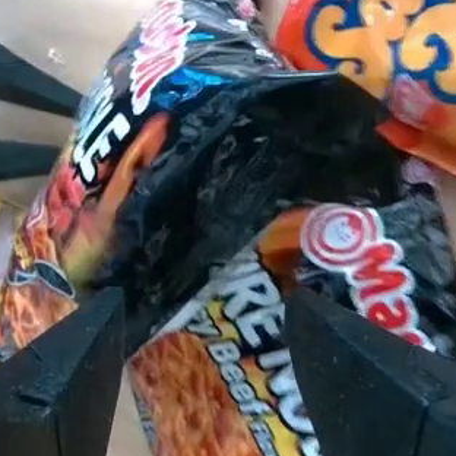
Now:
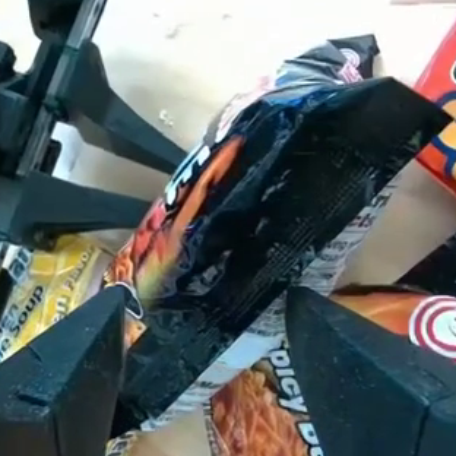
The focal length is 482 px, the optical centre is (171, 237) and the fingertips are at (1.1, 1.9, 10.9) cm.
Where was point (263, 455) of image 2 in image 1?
[177, 381]
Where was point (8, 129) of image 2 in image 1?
out of view
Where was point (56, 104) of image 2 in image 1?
out of view
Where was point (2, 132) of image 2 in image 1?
out of view
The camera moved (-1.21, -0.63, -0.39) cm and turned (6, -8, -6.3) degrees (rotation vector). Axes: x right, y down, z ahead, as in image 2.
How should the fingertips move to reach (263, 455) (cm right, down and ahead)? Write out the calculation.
In image 1: (177, 381)
Lens distortion: small
Without the rotation = (177, 381) rotated by (-6, 8, 6.3) degrees = (227, 443)
Parallax in x = 227 - 263 = -36 px
Pixels from centre = 227 - 171 = 56 px
Depth = (focal length * move right - pixels from centre * move ahead) / parallax = (482 * (-1.21) - 56 * (-0.39)) / (-36) = (-583.22 - (-21.84)) / (-36) = -561.38 / (-36) = 15.6 cm
Right of the camera = (x - centre x) * depth / focal length = (263 - 171) * 15.6 / 482 = 3.0 cm
Down from the camera = (y - centre y) * depth / focal length = (455 - 237) * 15.6 / 482 = 7.1 cm
Offset = (right, down, depth) - fingertips = (3.0, 7.1, 15.6) - (1.1, 1.9, 10.9) = (1.9, 5.2, 4.7) cm
Would closing now pinch that exact spot? no
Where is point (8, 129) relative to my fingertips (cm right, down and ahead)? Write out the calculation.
In image 1: out of view, so can't triangulate
Depth by eye ~ 18.9 cm
Right of the camera = (x - centre x) * depth / focal length = (8 - 171) * 18.9 / 482 = -6.4 cm
Down from the camera = (y - centre y) * depth / focal length = (129 - 237) * 18.9 / 482 = -4.2 cm
Offset = (right, down, depth) - fingertips = (-6.4, -4.2, 18.9) - (1.1, 1.9, 10.9) = (-7.5, -6.1, 8.0) cm
Would closing now pinch that exact spot? no
